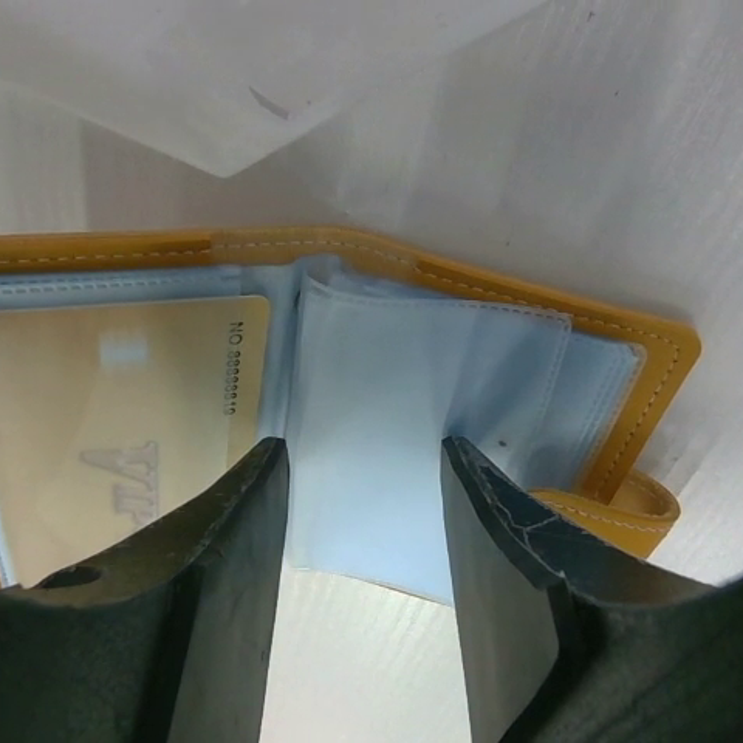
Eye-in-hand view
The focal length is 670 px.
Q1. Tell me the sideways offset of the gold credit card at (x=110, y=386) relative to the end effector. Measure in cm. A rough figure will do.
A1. Left: 5 centimetres.

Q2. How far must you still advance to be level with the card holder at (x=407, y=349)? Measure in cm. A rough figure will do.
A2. Around 1 centimetre.

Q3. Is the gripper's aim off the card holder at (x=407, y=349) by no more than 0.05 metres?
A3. Yes.

